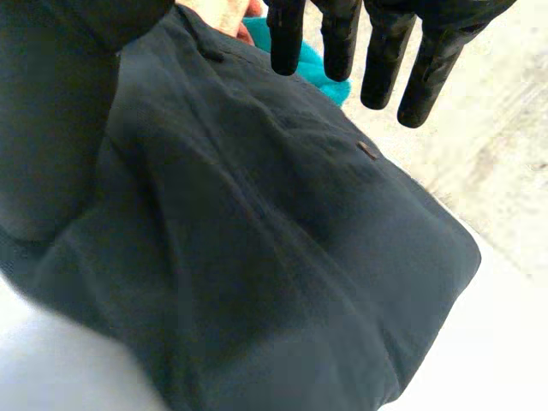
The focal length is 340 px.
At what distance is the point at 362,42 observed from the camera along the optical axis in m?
0.762

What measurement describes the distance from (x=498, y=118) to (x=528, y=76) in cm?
7.7

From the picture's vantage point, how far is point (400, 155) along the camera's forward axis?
0.702 m

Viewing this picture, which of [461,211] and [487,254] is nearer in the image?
[487,254]

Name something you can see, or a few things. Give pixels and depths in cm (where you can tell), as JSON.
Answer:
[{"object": "navy garment", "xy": [256, 239]}, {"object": "teal cloth", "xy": [313, 65], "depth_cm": 52.6}]

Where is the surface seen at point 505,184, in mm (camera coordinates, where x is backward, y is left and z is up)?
(-582, -409, 32)

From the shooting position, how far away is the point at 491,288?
36.3 centimetres

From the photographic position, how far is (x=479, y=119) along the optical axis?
0.610 meters

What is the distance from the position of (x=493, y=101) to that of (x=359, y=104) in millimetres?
262

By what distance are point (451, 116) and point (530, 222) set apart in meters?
0.231

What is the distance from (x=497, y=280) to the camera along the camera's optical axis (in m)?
0.405

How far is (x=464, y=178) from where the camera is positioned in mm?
623

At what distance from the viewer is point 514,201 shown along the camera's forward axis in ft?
1.882

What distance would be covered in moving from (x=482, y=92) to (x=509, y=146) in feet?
0.367

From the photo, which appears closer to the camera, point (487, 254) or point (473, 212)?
point (487, 254)

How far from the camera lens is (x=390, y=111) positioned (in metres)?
0.716

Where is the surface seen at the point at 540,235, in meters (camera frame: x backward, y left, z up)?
(-0.549, -0.444, -0.055)
